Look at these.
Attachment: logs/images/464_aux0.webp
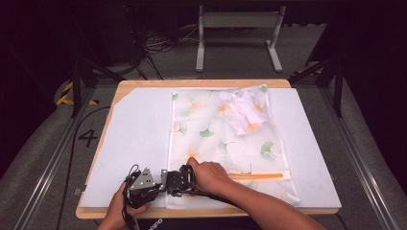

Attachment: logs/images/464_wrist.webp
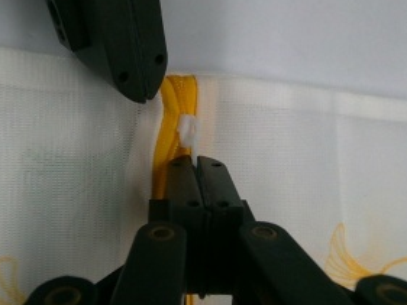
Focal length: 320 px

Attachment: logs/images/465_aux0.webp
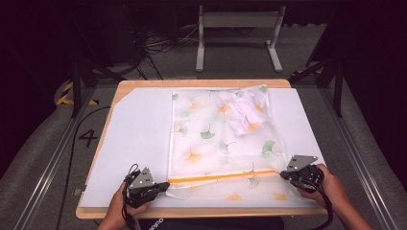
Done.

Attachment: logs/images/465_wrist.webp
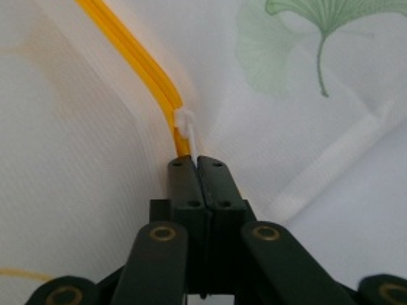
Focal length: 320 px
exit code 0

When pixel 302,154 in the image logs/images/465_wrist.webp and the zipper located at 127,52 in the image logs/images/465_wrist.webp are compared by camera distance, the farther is pixel 302,154 in the image logs/images/465_wrist.webp.
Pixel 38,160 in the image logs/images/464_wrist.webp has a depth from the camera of eighty-eight millimetres.
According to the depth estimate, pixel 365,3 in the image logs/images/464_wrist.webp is one hundred fifty-nine millimetres from the camera.
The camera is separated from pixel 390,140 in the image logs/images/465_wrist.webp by one hundred sixty-three millimetres.
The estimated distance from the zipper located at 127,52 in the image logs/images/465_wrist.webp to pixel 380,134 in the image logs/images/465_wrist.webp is one hundred twenty-five millimetres.
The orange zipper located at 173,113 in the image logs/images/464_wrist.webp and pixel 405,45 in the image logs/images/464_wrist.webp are one hundred thirty-nine millimetres apart.
